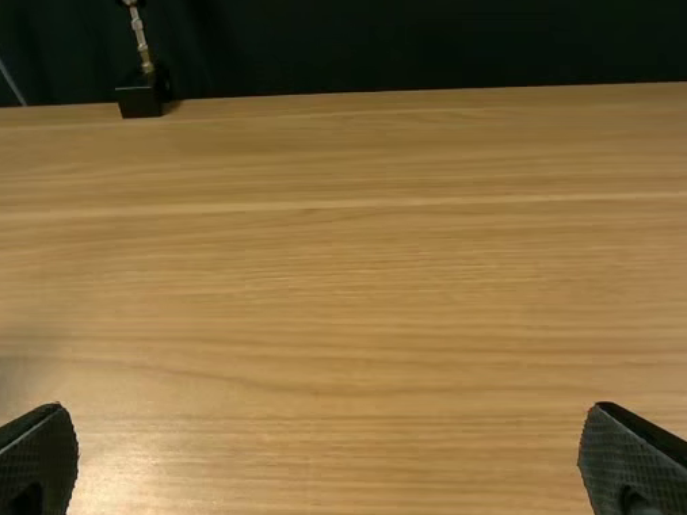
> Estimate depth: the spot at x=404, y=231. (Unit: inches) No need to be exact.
15
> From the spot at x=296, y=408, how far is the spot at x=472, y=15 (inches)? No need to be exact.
22
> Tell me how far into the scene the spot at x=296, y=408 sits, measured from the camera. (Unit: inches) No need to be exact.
11
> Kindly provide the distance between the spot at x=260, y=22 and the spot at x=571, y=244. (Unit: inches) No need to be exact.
19
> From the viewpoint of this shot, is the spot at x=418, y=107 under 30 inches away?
Yes.
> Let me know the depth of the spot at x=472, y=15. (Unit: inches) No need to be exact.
25
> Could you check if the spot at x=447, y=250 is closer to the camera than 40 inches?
Yes.
